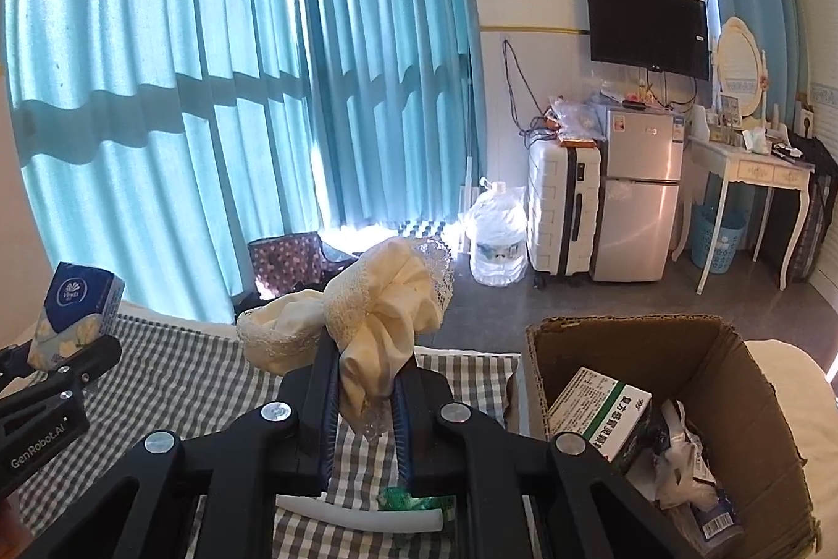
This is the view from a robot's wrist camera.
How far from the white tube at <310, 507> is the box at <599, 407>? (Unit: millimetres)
Looks like 281 mm.
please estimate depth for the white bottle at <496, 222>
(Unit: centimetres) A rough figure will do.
It's about 158 cm away.
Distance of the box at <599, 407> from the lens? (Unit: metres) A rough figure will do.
0.25 m or so.
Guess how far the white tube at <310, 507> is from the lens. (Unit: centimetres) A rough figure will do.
31 cm, roughly.
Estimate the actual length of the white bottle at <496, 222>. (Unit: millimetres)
About 469 mm, I think.
